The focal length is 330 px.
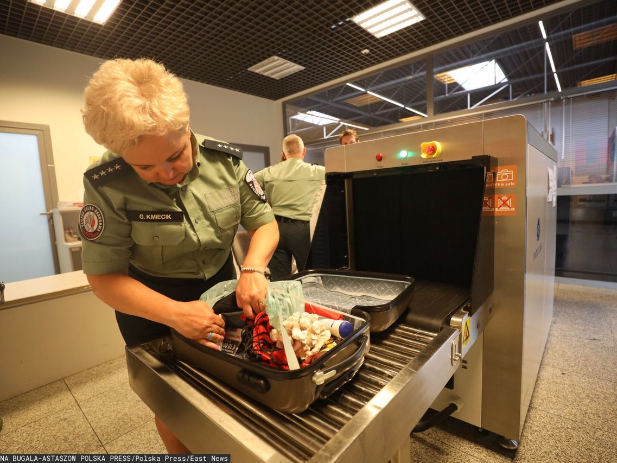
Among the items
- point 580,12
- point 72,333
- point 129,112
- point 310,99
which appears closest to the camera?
point 129,112

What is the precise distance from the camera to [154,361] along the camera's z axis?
0.75 m

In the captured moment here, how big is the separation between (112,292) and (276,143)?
5.36 meters

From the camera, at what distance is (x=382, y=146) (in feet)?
4.37

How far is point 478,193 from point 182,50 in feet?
12.6

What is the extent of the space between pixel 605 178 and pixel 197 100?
4.94 metres

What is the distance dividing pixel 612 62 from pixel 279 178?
3.30 m

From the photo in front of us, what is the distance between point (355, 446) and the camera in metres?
0.48

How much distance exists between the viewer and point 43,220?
3.65 metres

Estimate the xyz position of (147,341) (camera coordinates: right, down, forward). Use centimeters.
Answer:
(-41, 28, 86)

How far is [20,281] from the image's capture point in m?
2.30

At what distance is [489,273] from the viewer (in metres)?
1.15

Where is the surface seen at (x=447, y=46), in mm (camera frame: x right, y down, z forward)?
(1606, -2131, 3810)

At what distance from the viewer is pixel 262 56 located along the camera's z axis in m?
4.00

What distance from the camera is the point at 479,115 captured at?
3706 mm

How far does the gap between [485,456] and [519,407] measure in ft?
0.90

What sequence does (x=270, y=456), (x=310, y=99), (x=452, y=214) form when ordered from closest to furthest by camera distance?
1. (x=270, y=456)
2. (x=452, y=214)
3. (x=310, y=99)

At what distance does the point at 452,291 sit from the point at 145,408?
66.7 inches

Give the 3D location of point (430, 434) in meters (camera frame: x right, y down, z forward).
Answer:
(0.55, 0.91, 1.49)

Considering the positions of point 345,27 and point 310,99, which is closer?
point 345,27

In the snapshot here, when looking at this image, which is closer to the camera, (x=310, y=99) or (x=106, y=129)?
(x=106, y=129)

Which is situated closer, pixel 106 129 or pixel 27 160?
pixel 106 129

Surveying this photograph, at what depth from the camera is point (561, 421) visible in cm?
150
